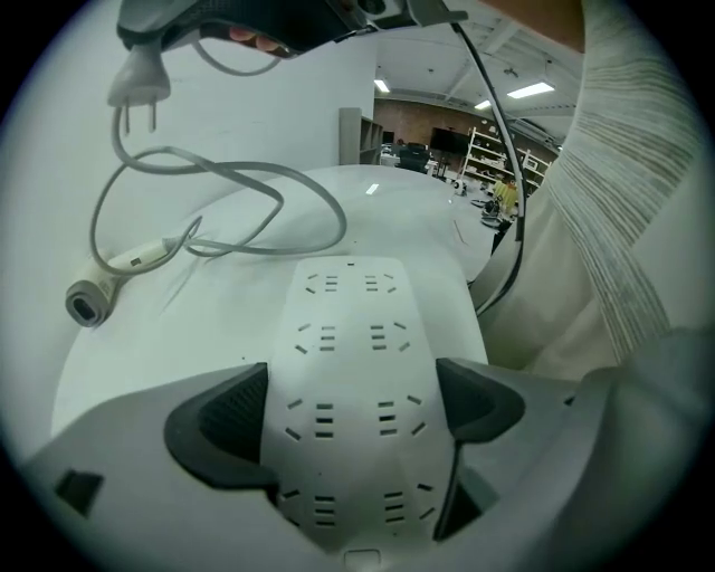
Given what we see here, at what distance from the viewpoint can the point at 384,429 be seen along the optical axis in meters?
0.062

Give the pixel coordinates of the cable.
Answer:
(235,212)

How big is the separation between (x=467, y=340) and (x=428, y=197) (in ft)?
1.062

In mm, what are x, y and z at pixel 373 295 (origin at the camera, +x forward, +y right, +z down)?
(117, 12, 8)

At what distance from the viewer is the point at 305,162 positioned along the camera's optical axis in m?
0.645

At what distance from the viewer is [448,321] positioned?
12.0 cm

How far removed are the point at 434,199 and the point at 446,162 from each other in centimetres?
419.3

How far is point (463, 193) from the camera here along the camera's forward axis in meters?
2.610

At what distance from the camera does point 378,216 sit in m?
0.244

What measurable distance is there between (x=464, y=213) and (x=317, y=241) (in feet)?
8.628

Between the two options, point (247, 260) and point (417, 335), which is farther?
point (247, 260)

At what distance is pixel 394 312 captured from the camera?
10.8 centimetres

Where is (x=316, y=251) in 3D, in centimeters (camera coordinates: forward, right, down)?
(18.3, -4.5, -3.6)

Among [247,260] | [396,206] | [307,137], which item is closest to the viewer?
[247,260]

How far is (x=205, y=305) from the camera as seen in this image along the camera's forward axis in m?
0.129

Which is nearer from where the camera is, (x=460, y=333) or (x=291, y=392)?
(x=291, y=392)

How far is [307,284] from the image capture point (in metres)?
0.131

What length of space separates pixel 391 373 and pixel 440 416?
3.9 centimetres
